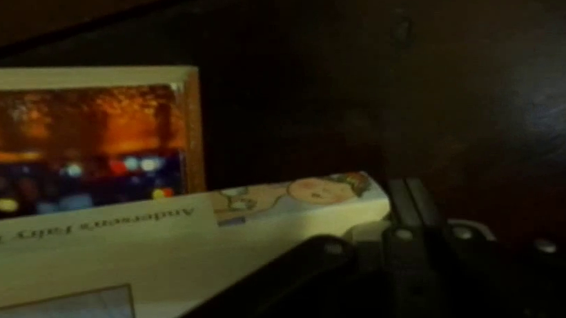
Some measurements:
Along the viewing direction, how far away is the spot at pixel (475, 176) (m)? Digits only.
0.194
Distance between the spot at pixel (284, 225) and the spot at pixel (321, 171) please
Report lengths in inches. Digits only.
2.0
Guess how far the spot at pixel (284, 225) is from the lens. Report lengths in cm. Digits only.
13.6
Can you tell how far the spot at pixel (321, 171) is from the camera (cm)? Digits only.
18.2
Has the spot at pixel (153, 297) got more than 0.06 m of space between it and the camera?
Yes.
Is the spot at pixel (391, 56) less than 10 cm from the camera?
No.
